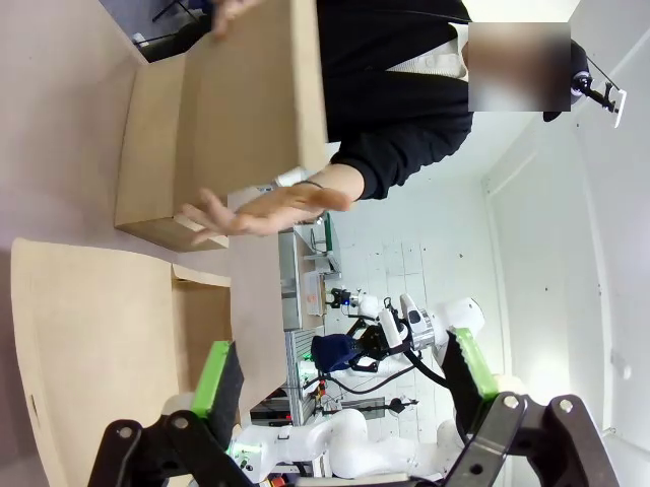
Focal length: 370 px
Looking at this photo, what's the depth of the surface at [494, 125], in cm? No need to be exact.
254 cm
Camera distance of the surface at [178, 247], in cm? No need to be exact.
53 cm
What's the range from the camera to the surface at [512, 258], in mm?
2809 mm
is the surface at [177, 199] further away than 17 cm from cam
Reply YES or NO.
YES
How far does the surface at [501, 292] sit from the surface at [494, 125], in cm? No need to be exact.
145 cm
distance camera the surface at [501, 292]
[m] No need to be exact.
3.01 m
